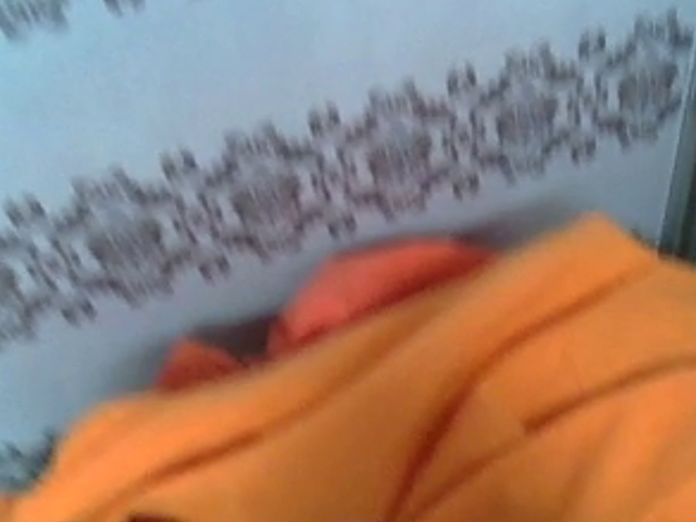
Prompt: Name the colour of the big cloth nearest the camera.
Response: Orange

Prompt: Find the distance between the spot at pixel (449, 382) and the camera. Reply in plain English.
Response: The spot at pixel (449, 382) has a depth from the camera of 35.3 cm.

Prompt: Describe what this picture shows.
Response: A blurry, tilted close-up shows a crumpled orange cloth with some reddish material behind it, against a pale bluish surface with bands of dark ornate patterning.

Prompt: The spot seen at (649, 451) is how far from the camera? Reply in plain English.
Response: The camera depth at the spot seen at (649, 451) is 32.2 cm.

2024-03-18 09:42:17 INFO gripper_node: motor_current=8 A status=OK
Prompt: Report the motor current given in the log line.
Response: The motor current is 8 A.

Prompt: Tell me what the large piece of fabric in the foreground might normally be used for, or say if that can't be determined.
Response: Can't tell; possibly clothing or covering

